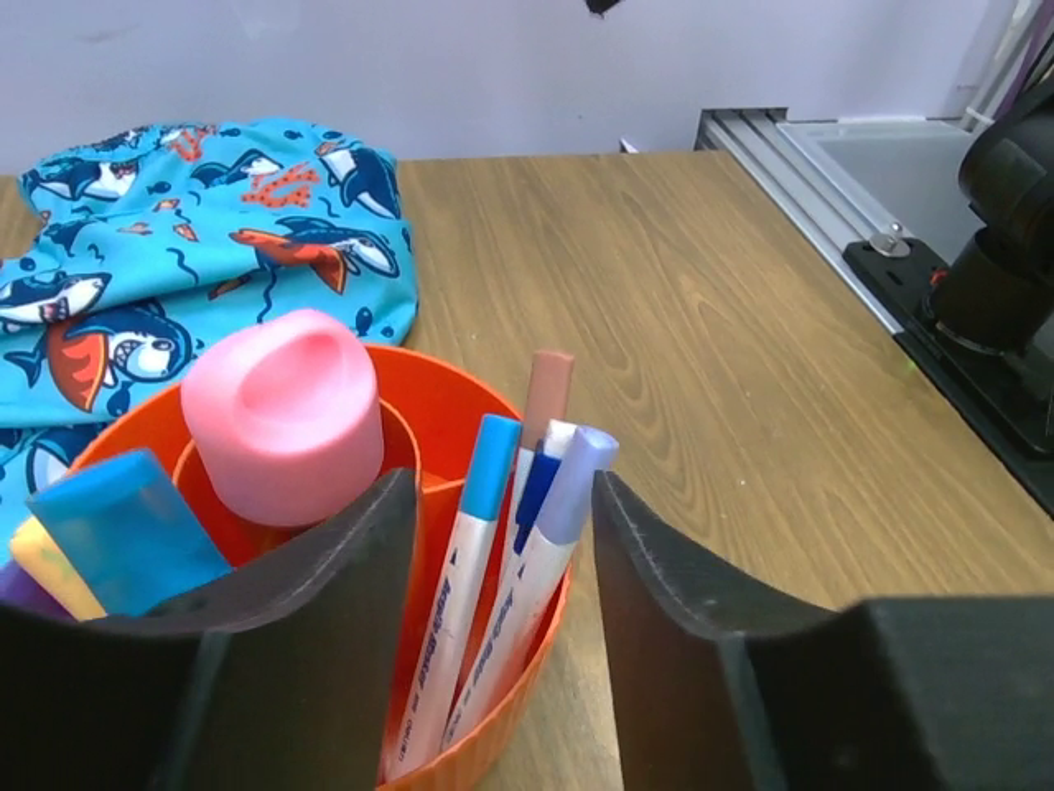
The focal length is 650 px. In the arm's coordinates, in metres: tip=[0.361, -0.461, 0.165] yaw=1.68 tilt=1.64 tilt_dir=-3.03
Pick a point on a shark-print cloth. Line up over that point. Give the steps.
Shark-print cloth: pixel (198, 213)
Spot straight below the gripper: (500, 569)
Error right in the image ≈ -0.175 m
Error up in the image ≈ 0.231 m
Image right, in the arm's axes = (cos(yaw), sin(yaw)) = (cos(1.68), sin(1.68)) = (-0.109, 0.994)
Image up, in the arm's axes = (-sin(yaw), cos(yaw)) = (-0.994, -0.109)
Move = error right × image right + error up × image up = -0.175 × (-0.109, 0.994) + 0.231 × (-0.994, -0.109) = (-0.211, -0.199) m
Target = tip + move = (0.361, -0.461) + (-0.211, -0.199) = (0.150, -0.660) m
Distance to move = √((-0.211)² + (-0.199)²) = 0.290 m
Lined up before the move (within 0.02 m)? 0.290 ≥ 0.02, so no
